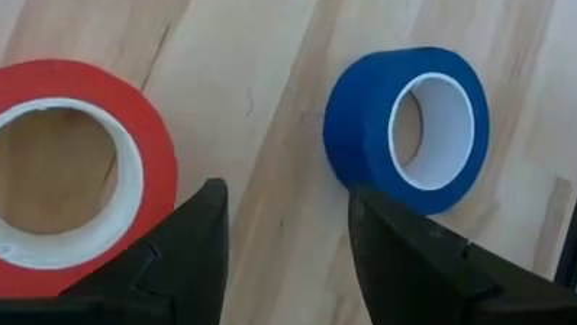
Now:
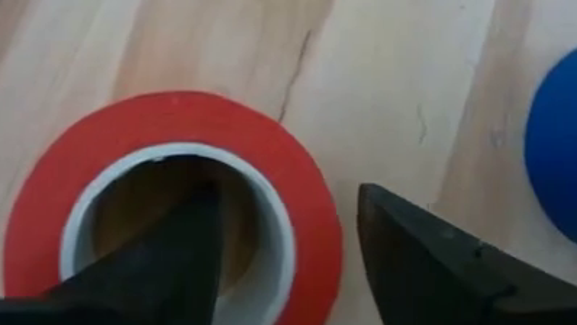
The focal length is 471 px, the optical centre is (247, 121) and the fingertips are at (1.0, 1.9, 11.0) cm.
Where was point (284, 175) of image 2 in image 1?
[140, 130]
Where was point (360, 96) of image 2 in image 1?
[205, 77]
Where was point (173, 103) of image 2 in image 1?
[55, 68]
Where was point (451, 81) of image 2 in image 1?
[274, 73]
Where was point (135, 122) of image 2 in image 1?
[23, 82]
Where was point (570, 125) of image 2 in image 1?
[349, 111]
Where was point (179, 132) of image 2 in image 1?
[59, 90]
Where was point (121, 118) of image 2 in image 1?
[11, 78]
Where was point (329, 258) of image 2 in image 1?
[168, 189]
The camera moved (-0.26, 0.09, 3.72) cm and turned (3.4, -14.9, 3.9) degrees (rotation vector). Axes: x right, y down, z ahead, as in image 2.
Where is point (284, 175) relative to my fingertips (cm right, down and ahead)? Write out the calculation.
Same point in image 1: (140, 130)
Lens distortion: small
Corrected for the turn = (140, 130) rotated by (-3.4, 14.9, -3.9) degrees = (266, 161)
Shift in x = 266 - 284 = -18 px
Pixels from centre = 266 - 247 = 19 px
Depth = (focal length · move right - pixels from centre · move ahead) / shift = (471 · (-0.26) - 19 · 3.72) / (-18) = (-122.46 - 70.68) / (-18) = -193.14 / (-18) = 10.7 cm
Right of the camera = (x - centre x) · depth / focal length = (284 - 247) · 10.7 / 471 = 0.8 cm
Down from the camera = (y - centre y) · depth / focal length = (175 - 121) · 10.7 / 471 = 1.2 cm
From the fingertips = (right, down, depth) - fingertips = (0.8, 1.2, 10.7) - (1.0, 1.9, 11.0) = (-0.2, -0.7, -0.3) cm
Is that point where the fingertips would close? yes
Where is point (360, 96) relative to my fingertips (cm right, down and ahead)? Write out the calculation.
Same point in image 1: (205, 77)
Lens distortion: small
Corrected for the turn = (205, 77) rotated by (-3.4, 14.9, -3.9) degrees = (326, 104)
Shift in x = 326 - 360 = -34 px
Pixels from centre = 326 - 247 = 79 px
Depth = (focal length · move right - pixels from centre · move ahead) / shift = (471 · (-0.26) - 79 · 3.72) / (-34) = (-122.46 - 293.88) / (-34) = -416.34 / (-34) = 12.2 cm
Right of the camera = (x - centre x) · depth / focal length = (360 - 247) · 12.2 / 471 = 2.9 cm
Down from the camera = (y - centre y) · depth / focal length = (96 - 121) · 12.2 / 471 = -0.6 cm
From the fingertips = (right, down, depth) - fingertips = (2.9, -0.6, 12.2) - (1.0, 1.9, 11.0) = (1.9, -2.5, 1.2) cm
Is that point where the fingertips would close? no
